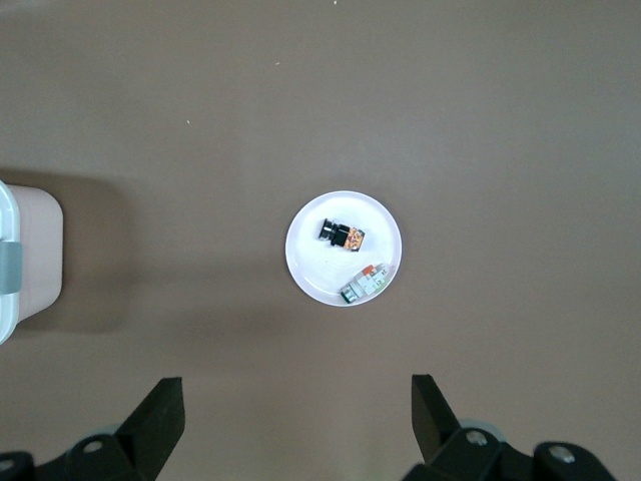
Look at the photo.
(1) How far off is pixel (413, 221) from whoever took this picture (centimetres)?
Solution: Around 63.0 cm.
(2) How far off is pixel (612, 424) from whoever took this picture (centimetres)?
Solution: Around 66.6 cm.
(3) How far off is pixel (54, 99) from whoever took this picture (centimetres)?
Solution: Around 60.8 cm.
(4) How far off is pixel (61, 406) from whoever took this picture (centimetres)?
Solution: Around 65.7 cm.
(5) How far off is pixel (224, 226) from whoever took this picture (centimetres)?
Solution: Around 63.0 cm.
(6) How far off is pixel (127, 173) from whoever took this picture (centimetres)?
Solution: Around 62.0 cm.
